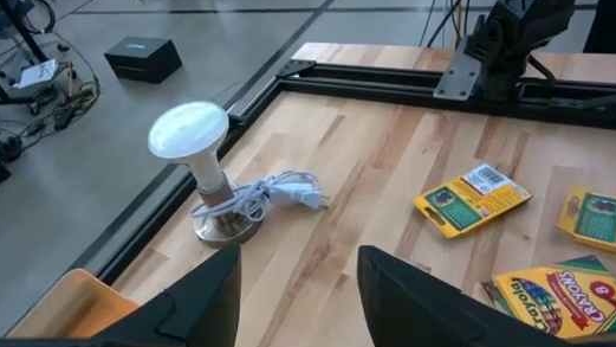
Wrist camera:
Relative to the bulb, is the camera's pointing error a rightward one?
yes
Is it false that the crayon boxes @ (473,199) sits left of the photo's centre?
yes
